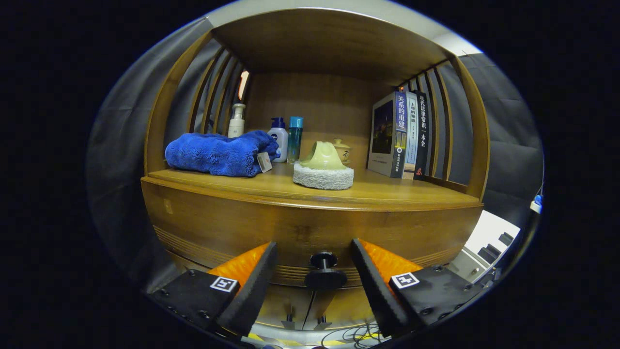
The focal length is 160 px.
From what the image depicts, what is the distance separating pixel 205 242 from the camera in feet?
0.461

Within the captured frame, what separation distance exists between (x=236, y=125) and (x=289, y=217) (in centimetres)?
37.1

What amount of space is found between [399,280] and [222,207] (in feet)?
0.525

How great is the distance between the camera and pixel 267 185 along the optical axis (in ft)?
0.547

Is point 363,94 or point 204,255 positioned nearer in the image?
point 204,255

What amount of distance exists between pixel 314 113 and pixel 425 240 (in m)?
0.480

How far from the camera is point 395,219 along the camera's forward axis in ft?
0.472

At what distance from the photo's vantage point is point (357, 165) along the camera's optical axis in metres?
0.503

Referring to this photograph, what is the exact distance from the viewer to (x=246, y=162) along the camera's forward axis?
17.9 centimetres

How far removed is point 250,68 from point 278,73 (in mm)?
105

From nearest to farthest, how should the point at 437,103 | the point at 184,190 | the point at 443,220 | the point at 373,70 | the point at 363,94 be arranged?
the point at 184,190 → the point at 443,220 → the point at 437,103 → the point at 373,70 → the point at 363,94

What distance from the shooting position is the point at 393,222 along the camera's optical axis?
0.144 m

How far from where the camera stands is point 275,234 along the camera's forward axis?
0.459 ft

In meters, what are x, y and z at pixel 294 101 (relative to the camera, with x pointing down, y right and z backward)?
(-0.300, -0.067, -0.455)

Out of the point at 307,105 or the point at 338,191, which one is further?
the point at 307,105

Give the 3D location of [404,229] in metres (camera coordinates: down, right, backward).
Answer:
(0.061, 0.098, -0.147)

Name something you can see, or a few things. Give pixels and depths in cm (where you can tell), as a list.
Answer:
- countertop (387, 193): 17.7 cm
- handle (323, 167): 17.7 cm
- black round knob (323, 270)
- folded blue towel (218, 154): 17.3 cm

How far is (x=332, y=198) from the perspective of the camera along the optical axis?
147mm
